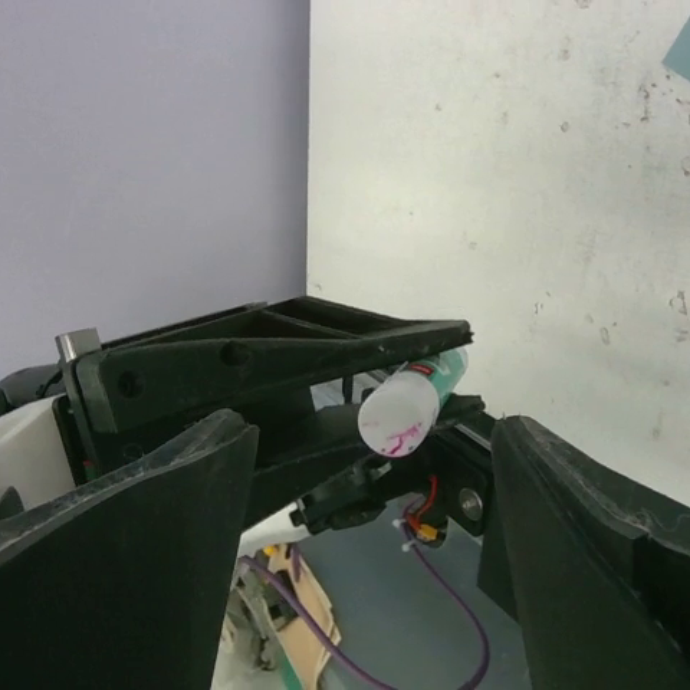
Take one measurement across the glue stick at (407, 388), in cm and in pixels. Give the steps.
Physical span ≈ 1.9 cm
Edges: (392, 373), (436, 417)
Span in the image = √((436 - 392)² + (417 - 373)²) = 62 px
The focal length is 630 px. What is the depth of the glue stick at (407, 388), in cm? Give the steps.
Depth = focal length × physical span / span in the image = 630 × 1.9 / 62 = 19.3 cm
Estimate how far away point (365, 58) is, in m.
0.597
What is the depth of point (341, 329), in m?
0.244
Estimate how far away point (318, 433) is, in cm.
22.5
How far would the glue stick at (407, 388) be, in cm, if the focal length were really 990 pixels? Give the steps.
Depth = focal length × physical span / span in the image = 990 × 1.9 / 62 = 30.3 cm
